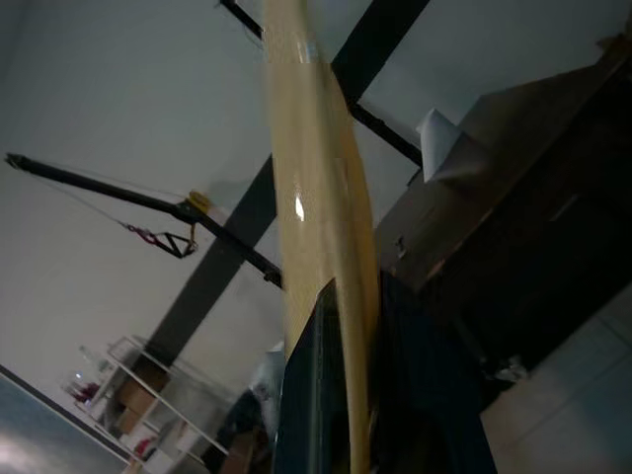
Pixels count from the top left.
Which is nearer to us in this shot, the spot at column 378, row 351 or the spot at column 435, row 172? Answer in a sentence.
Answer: Between the spot at column 435, row 172 and the spot at column 378, row 351, the nearer to the camera turns out to be the spot at column 378, row 351.
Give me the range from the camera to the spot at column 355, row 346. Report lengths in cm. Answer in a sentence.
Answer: The camera sees the spot at column 355, row 346 at a depth of 6.9 centimeters.
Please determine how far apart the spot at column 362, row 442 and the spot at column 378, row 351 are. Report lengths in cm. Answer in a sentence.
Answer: The straight-line distance between the spot at column 362, row 442 and the spot at column 378, row 351 is 1.7 centimeters.
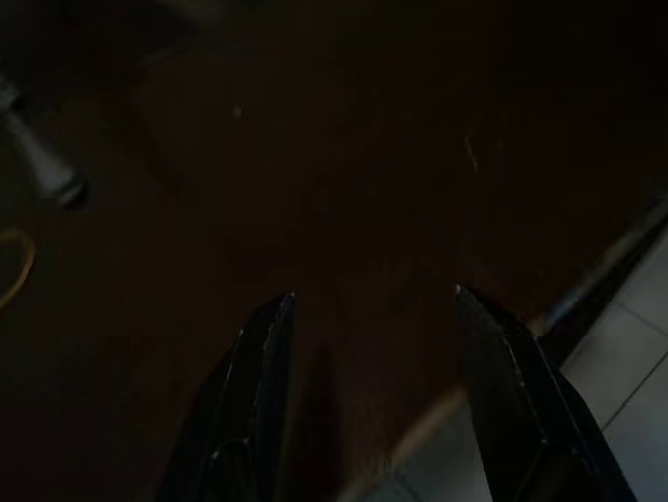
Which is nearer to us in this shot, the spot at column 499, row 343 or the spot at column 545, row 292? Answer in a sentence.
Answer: Between the spot at column 545, row 292 and the spot at column 499, row 343, the nearer to the camera turns out to be the spot at column 499, row 343.
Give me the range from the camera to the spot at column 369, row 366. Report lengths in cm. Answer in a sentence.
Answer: The camera sees the spot at column 369, row 366 at a depth of 11.8 centimeters.
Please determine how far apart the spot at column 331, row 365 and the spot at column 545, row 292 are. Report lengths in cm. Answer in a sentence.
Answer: The straight-line distance between the spot at column 331, row 365 and the spot at column 545, row 292 is 6.4 centimeters.
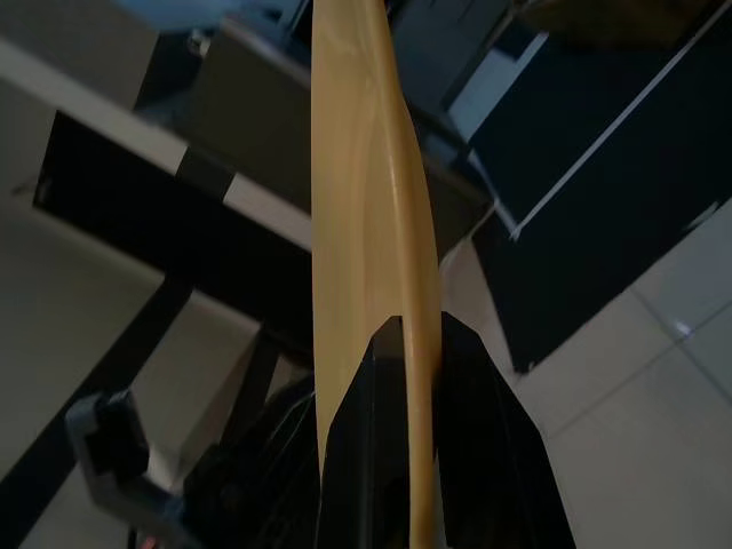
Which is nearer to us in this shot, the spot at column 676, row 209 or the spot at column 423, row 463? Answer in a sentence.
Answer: Between the spot at column 423, row 463 and the spot at column 676, row 209, the nearer to the camera turns out to be the spot at column 423, row 463.
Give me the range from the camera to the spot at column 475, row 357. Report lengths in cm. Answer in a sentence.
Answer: The camera sees the spot at column 475, row 357 at a depth of 8.2 centimeters.
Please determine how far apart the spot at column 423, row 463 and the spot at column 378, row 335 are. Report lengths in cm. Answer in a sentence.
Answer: The straight-line distance between the spot at column 423, row 463 and the spot at column 378, row 335 is 2.4 centimeters.
